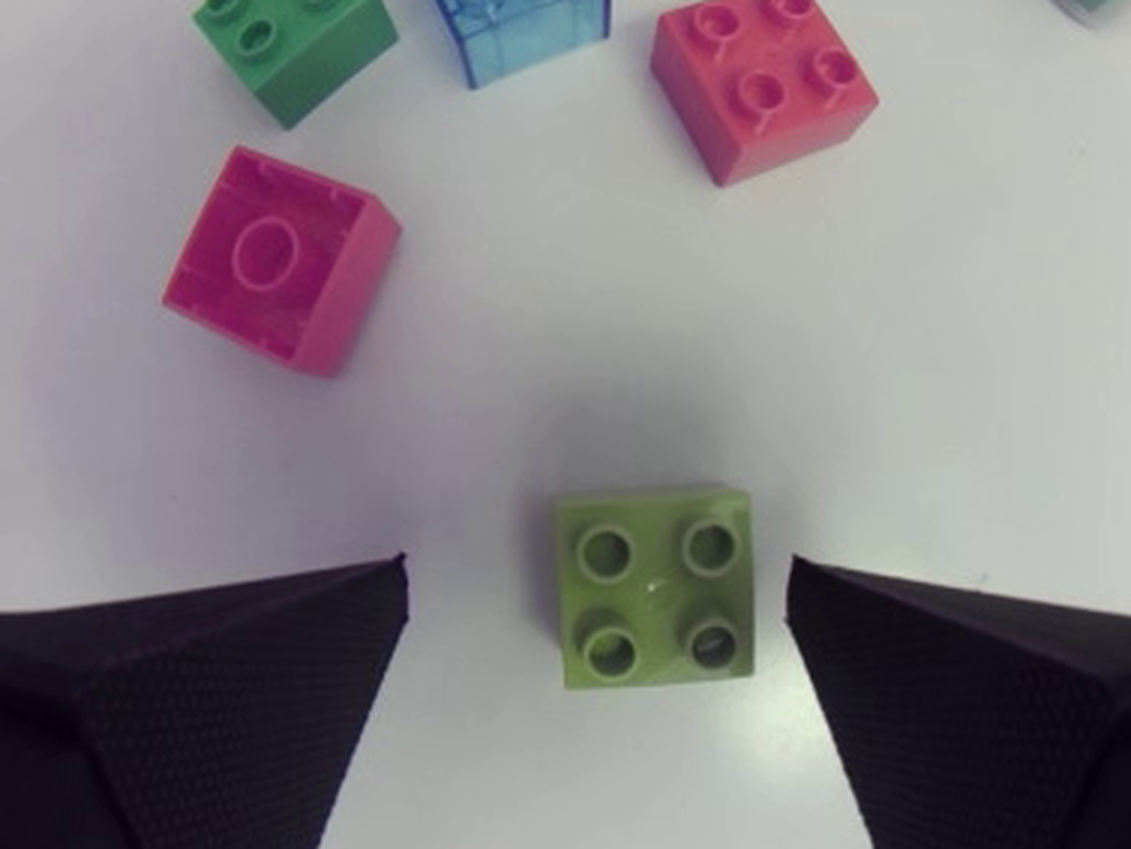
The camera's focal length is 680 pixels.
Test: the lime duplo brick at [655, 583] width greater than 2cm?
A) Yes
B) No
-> A)
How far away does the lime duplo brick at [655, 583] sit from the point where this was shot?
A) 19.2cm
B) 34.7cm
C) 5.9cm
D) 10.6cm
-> D)
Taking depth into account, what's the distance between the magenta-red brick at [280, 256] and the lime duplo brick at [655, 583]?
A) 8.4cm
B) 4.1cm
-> A)
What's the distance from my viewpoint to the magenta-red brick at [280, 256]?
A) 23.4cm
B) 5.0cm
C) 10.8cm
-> C)
